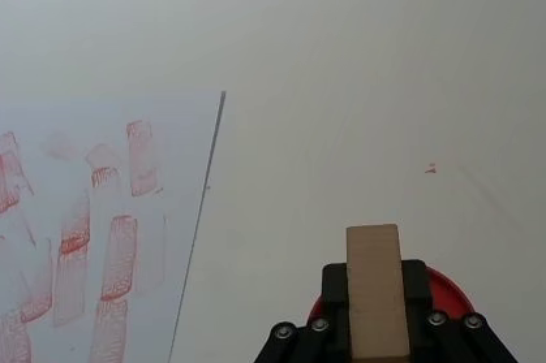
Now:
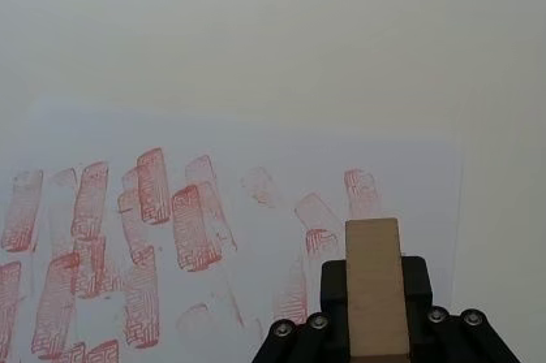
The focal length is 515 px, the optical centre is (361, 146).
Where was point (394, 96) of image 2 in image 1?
[167, 69]
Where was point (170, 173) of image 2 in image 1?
out of view
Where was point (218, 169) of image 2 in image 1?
[19, 141]
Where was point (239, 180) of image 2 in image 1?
[37, 145]
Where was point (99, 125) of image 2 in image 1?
out of view
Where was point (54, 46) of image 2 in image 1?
out of view
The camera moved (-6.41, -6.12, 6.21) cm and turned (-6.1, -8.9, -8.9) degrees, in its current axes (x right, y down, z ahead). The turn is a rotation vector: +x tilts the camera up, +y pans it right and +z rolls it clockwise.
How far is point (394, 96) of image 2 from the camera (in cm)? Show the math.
In image 1: (167, 69)
Lens distortion: small
Without the rotation = (167, 69) rotated by (6.1, 8.9, 8.9) degrees = (268, -6)
Disparity in x = 268 − 394 = -126 px
Pixels from centre = 268 − 361 = -93 px
Depth = (focal length × move right − pixels from centre × move ahead) / disparity = (515 × (-6.41) − (-93) × 6.21) / (-126) = (-3301.15 − (-577.53)) / (-126) = -2723.62 / (-126) = 21.6 cm
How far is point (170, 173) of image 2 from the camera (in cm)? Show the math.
In image 1: out of view, so can't triangulate
Estimated depth ≈ 20.3 cm
